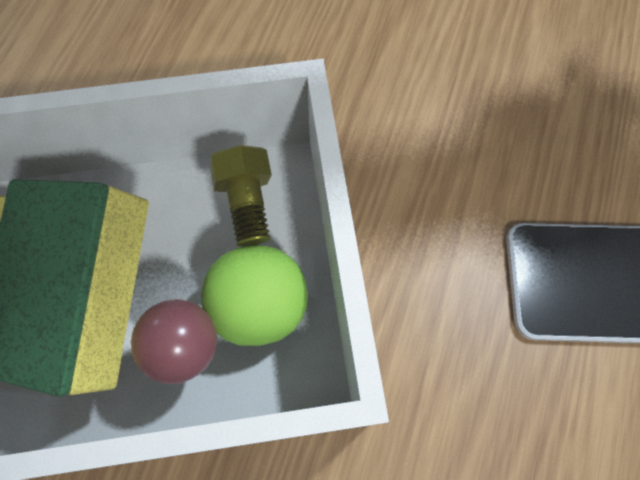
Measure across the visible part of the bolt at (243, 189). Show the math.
Real size ~ 5.3 cm
Edges: (236, 146), (254, 244)
Size in the image = sqrt((254 - 236)**2 + (244 - 146)**2) = 100 px
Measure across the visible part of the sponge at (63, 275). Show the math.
Real size ~ 10.0 cm
Edges: (42, 392), (80, 182)
Size in the image = sqrt((80 - 42)**2 + (392 - 182)**2) = 213 px
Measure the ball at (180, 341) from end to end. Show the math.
Real size ~ 4.1 cm
Edges: (131, 341), (216, 341)
Size in the image = 216 - 131 = 85 px
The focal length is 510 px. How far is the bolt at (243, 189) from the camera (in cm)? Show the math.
Distance = focal length * real size / size in the image = 510 * 5.3 / 100 = 27.0 cm
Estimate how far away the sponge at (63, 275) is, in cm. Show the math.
Distance = focal length * real size / size in the image = 510 * 10.0 / 213 = 23.9 cm
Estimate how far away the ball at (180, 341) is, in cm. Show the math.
Distance = focal length * real size / size in the image = 510 * 4.1 / 85 = 24.6 cm
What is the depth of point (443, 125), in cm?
36.5
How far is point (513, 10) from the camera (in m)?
0.40
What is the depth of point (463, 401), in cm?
30.2
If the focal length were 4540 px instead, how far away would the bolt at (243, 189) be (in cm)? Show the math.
Distance = focal length * real size / size in the image = 4540 * 5.3 / 100 = 240.6 cm
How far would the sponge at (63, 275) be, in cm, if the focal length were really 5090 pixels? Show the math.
Distance = focal length * real size / size in the image = 5090 * 10.0 / 213 = 239.0 cm
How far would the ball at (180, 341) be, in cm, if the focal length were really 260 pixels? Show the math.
Distance = focal length * real size / size in the image = 260 * 4.1 / 85 = 12.5 cm
